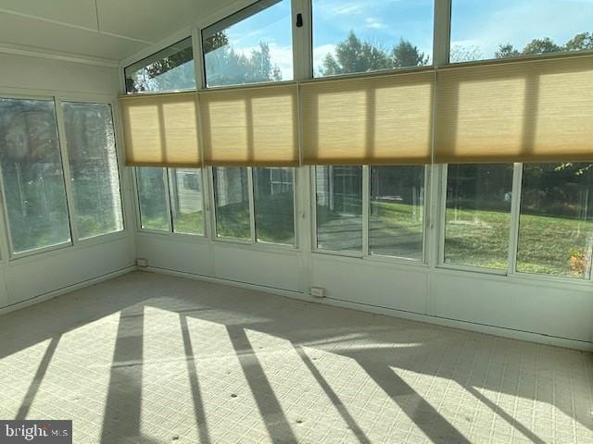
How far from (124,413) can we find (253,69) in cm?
330

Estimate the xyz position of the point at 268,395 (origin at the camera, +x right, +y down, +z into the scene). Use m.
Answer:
(-0.19, 1.15, 2.86)

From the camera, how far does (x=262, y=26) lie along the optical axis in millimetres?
4305

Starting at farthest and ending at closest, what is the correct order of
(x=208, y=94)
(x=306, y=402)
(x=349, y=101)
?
1. (x=208, y=94)
2. (x=349, y=101)
3. (x=306, y=402)

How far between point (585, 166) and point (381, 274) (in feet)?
6.06

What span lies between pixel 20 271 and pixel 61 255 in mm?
455

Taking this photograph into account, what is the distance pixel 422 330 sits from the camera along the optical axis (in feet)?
12.3

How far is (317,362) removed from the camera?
328 cm

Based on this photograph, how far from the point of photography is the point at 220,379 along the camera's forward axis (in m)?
3.06

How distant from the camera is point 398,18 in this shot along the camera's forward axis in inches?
144

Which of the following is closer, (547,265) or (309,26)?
(547,265)

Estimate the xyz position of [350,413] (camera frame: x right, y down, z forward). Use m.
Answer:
(0.33, 1.19, 2.66)

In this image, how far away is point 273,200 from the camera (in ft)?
15.0

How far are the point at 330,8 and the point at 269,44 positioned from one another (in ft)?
2.30

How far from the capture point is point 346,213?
421 centimetres

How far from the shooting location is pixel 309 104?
4066mm

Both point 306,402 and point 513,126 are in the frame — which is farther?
point 513,126

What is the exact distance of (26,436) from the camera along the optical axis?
250 centimetres

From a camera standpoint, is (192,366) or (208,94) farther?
(208,94)

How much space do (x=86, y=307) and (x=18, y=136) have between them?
1876mm

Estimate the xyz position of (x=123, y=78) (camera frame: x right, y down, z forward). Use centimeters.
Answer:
(-212, -177, 528)

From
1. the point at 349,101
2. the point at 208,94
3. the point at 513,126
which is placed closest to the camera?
the point at 513,126

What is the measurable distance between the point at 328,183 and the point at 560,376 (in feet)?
8.03
